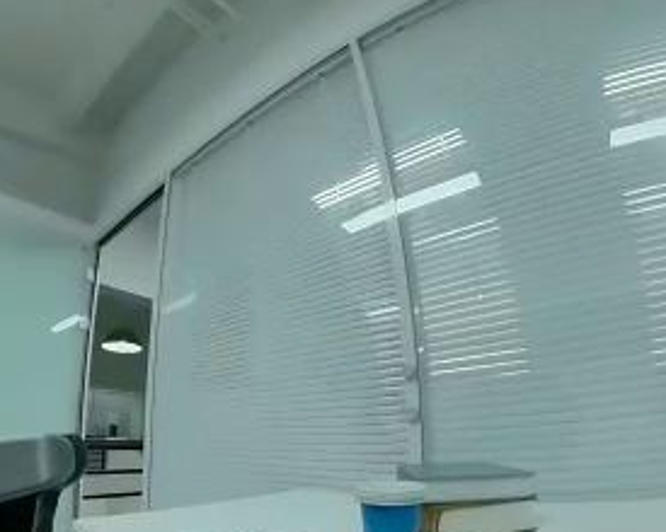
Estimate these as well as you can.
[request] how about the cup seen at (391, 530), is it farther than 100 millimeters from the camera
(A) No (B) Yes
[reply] (B)
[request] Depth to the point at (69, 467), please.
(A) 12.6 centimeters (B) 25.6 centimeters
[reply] (A)
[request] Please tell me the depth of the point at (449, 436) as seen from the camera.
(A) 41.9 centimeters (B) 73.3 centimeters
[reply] (B)
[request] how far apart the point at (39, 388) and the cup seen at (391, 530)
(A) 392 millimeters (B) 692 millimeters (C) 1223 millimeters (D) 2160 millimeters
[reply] (D)
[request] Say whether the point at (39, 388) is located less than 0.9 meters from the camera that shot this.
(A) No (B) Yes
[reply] (A)
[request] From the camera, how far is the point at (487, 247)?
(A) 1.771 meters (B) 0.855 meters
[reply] (B)
